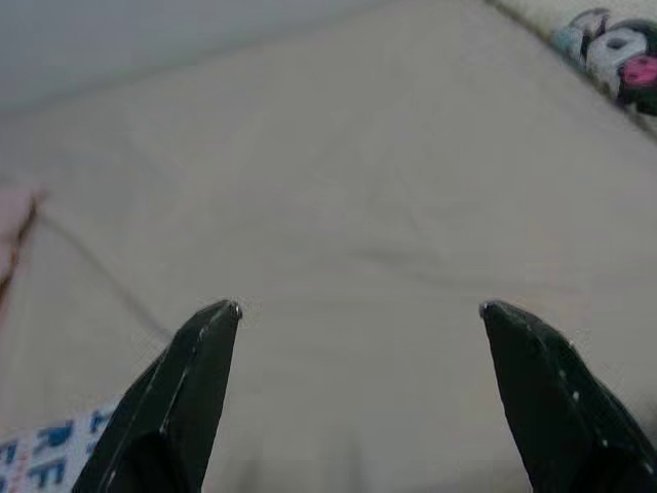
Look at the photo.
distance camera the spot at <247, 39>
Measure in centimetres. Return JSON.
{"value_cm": 90.3}
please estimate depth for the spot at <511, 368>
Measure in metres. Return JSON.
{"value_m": 0.095}
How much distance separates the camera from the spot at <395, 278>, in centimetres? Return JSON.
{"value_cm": 46.8}
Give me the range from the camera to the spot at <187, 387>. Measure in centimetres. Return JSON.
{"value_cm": 7.5}
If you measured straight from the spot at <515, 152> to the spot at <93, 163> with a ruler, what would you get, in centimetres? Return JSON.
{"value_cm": 70.4}
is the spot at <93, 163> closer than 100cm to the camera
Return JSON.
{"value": true}
